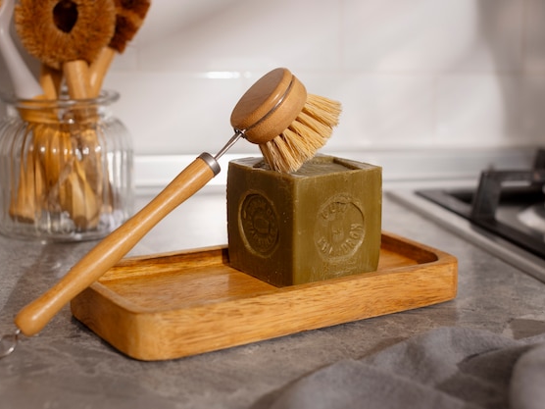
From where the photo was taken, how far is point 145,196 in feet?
3.52

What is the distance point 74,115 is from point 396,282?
0.41m

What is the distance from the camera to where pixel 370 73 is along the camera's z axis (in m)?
1.16

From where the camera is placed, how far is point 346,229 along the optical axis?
637 mm

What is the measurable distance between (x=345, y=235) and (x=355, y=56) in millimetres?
567

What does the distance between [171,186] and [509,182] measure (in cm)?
72

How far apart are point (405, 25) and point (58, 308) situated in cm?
79

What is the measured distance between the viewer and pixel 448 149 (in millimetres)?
1216

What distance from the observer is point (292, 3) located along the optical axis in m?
1.11

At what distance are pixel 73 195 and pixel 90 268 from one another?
311 millimetres

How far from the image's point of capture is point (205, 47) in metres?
1.08

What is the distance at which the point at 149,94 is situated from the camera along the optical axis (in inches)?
42.5

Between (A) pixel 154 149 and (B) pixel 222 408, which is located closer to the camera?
(B) pixel 222 408

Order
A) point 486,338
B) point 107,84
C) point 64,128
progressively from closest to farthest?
1. point 486,338
2. point 64,128
3. point 107,84

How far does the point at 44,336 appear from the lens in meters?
0.59

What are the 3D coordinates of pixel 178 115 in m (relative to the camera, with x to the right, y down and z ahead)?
(-0.13, -0.13, 1.10)

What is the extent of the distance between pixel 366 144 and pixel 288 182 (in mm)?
603

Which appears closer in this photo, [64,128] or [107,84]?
[64,128]

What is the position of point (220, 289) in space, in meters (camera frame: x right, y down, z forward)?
(-0.04, 0.07, 0.63)

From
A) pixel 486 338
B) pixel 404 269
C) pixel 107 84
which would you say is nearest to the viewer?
pixel 486 338

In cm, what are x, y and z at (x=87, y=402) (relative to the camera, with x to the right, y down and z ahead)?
(-12, 12, 49)

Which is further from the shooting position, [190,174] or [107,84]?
[107,84]

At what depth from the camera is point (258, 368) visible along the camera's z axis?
543 mm
